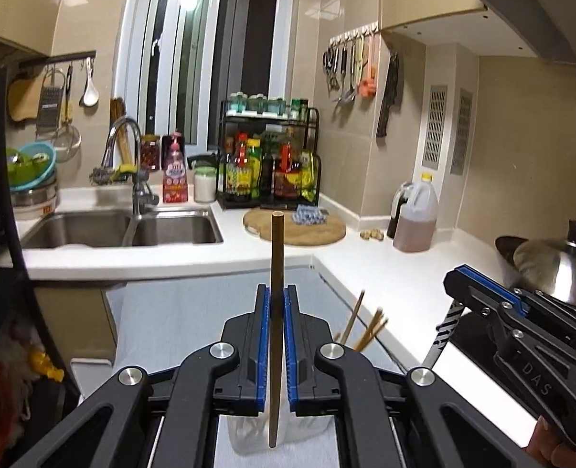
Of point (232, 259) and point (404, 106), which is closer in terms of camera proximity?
point (232, 259)

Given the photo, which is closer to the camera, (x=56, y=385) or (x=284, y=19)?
(x=56, y=385)

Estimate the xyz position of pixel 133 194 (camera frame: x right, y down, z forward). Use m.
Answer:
(-0.566, -0.142, 0.969)

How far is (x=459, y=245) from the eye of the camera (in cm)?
95.6

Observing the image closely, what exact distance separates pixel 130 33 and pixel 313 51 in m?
0.831

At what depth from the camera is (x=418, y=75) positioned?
0.842 meters

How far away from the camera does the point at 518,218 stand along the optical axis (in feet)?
2.380

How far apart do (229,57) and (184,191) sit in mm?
632

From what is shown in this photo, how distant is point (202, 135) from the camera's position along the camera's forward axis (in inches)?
47.68

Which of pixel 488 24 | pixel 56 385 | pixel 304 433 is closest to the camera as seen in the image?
pixel 304 433

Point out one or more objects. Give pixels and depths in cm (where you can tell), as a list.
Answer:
- round wooden board (296, 231): 91.0 cm
- striped handle (444, 332)
- black shelf rack (0, 176)
- oil jug (418, 217): 83.4 cm
- sauce rack (270, 169): 116.9 cm
- double sink (124, 231)

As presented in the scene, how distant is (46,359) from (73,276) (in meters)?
0.317

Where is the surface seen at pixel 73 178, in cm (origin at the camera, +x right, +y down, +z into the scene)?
(-88.8, -21.9, 96.9)

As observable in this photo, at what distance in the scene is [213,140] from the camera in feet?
4.055

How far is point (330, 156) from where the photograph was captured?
3.654ft

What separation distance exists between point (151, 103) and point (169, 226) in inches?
22.42

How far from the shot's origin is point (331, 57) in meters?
1.014

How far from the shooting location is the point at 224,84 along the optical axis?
45.59 inches
